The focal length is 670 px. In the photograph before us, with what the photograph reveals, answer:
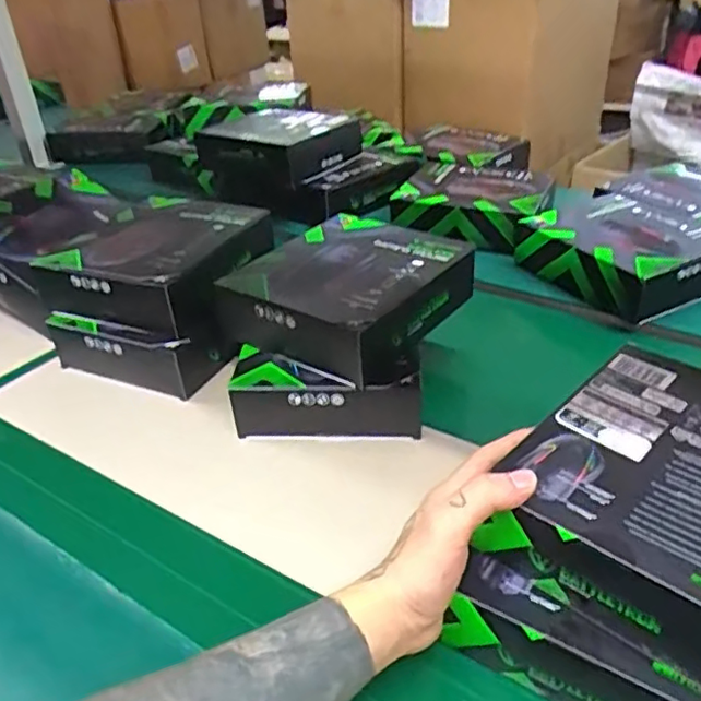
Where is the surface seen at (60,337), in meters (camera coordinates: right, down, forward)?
(-0.279, -0.012, 0.654)

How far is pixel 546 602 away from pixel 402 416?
21.2 cm

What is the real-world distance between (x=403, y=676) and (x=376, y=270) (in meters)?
0.33

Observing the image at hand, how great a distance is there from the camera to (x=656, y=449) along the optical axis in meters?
0.38

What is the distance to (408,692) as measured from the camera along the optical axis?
382 millimetres

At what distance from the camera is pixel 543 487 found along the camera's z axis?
1.177 feet

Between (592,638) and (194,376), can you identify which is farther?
(194,376)

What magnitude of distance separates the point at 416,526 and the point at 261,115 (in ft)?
2.53

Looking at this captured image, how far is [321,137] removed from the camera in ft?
3.02

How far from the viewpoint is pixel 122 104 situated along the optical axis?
4.243 feet

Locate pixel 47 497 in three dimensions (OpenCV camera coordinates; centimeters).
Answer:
(-23.7, 11.5, 52.6)

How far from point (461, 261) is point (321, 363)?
0.17m

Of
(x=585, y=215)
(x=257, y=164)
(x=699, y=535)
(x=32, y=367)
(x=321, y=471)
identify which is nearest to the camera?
(x=699, y=535)

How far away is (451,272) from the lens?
1.944ft

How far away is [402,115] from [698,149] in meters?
0.68

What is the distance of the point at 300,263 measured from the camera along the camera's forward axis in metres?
0.61

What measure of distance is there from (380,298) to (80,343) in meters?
0.30

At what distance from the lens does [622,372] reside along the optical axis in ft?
1.44

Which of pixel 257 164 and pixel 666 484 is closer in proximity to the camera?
pixel 666 484

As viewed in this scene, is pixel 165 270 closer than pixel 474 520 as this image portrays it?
No

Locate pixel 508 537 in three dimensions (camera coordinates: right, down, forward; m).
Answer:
(0.087, 0.103, 0.363)

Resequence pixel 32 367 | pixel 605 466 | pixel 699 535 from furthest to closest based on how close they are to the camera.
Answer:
pixel 32 367
pixel 605 466
pixel 699 535

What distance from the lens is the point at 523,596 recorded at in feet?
1.19
